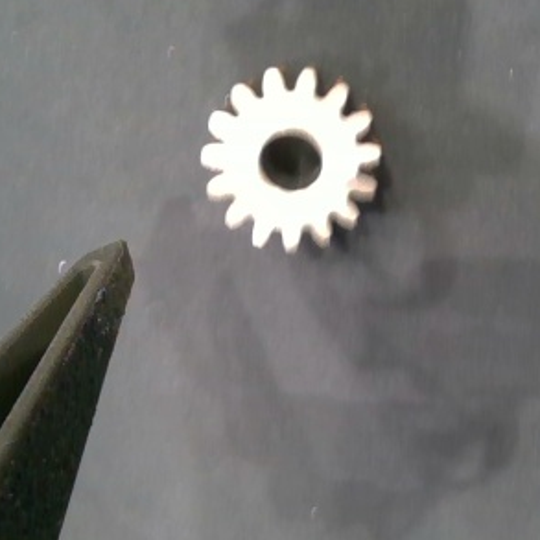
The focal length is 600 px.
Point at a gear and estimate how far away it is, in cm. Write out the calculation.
Location: (290, 131)
Endpoints: (201, 160), (378, 160)
Apparent size = 378 - 201 = 177 px
Physical size ≈ 4.2 cm
Distance = focal length × physical size / apparent size = 600 × 4.2 / 177 = 14.2 cm
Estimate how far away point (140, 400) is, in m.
0.200
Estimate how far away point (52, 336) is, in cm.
9.7
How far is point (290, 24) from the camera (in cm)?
15.3
